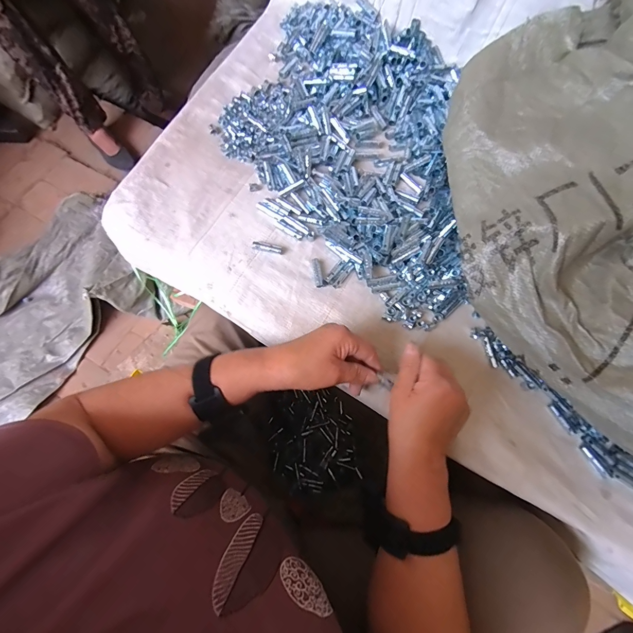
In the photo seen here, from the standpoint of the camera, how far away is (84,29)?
1.037 meters

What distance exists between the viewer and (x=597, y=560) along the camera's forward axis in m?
0.383

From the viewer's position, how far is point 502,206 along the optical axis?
39.2 centimetres

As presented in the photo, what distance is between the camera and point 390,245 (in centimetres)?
46.1

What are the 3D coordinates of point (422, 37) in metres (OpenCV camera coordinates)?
(0.162, -0.425, 0.506)

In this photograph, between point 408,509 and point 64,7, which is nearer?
point 408,509

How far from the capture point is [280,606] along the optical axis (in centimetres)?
28.1

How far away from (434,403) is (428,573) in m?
0.156

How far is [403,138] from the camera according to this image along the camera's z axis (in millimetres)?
514

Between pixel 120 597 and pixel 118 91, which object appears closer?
pixel 120 597

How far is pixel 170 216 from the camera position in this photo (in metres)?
0.475

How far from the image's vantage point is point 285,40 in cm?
54.3

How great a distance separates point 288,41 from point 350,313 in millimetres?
462

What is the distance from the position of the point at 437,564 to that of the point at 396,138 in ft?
1.801

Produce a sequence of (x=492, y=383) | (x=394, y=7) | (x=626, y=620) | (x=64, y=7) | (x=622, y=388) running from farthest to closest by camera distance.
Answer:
1. (x=64, y=7)
2. (x=626, y=620)
3. (x=394, y=7)
4. (x=492, y=383)
5. (x=622, y=388)

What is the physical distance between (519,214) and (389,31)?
0.373 m

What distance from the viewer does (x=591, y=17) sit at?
1.227ft

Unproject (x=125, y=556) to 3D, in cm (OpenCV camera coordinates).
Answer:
(-13.2, 16.6, 23.0)

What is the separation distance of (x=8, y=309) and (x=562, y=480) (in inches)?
48.16

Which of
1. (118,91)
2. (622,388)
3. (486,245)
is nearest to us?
(622,388)

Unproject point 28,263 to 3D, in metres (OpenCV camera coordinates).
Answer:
(-0.768, -0.141, 0.887)

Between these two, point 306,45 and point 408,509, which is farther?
point 306,45

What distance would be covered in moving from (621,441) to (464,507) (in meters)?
0.176
